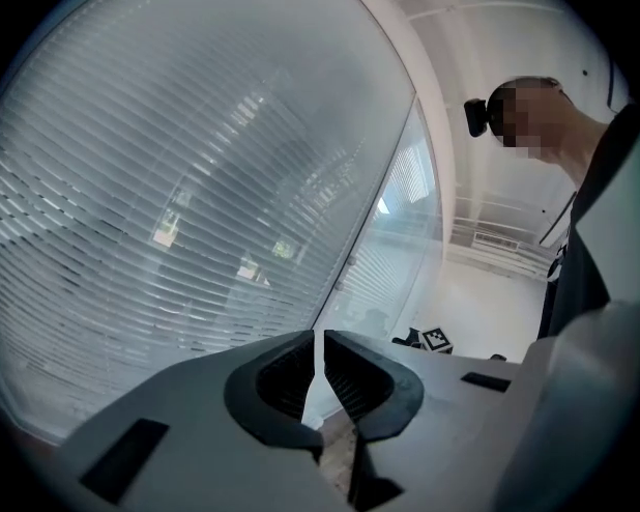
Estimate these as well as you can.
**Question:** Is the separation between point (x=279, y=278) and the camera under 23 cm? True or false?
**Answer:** false

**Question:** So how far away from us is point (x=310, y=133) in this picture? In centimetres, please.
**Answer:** 32.9 cm

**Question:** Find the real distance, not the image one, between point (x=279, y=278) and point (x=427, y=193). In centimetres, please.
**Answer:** 121.5 cm

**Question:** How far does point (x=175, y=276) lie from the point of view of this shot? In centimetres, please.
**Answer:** 23.6 cm

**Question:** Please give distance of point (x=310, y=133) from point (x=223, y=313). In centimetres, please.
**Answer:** 48.3 cm

